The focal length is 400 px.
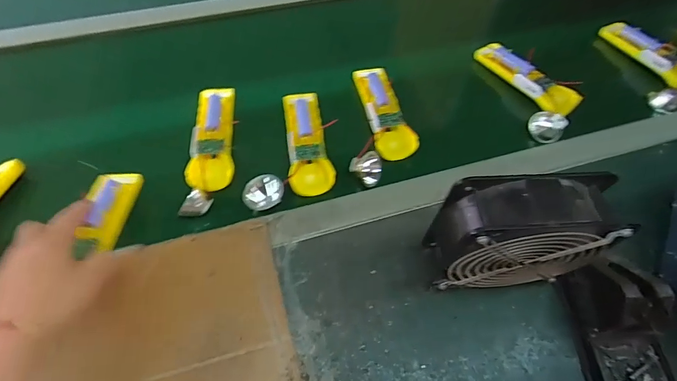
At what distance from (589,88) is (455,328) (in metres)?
0.405

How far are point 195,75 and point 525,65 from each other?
47.6 centimetres

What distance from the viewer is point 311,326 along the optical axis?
408 mm

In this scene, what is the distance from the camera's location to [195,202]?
0.446m

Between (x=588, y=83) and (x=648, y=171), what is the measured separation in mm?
171

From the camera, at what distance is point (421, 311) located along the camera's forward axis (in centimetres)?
41.4

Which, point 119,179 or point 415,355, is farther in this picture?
point 119,179

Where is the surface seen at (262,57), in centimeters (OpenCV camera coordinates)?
(-11.5, -20.1, 60.0)

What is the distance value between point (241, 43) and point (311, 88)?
0.132 metres

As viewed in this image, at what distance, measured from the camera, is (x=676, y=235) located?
396 mm

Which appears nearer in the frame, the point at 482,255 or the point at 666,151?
the point at 482,255

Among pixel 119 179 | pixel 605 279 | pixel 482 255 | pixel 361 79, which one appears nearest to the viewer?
pixel 482 255

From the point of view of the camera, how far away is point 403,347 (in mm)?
401

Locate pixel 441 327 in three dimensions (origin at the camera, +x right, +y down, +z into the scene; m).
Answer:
(0.105, 0.140, 0.406)

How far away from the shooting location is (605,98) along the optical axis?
534mm

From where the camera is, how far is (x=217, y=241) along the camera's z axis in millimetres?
428

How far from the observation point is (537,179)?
1.029 ft

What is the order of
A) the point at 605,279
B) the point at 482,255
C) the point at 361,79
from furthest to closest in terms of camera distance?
1. the point at 361,79
2. the point at 605,279
3. the point at 482,255

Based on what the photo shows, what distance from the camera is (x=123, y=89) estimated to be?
622 millimetres

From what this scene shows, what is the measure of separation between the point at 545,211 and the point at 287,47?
17.08 inches

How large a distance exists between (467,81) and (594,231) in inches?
12.59

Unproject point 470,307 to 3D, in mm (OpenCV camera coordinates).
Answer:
(137, 121, 412)

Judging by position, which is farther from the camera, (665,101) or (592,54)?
(592,54)
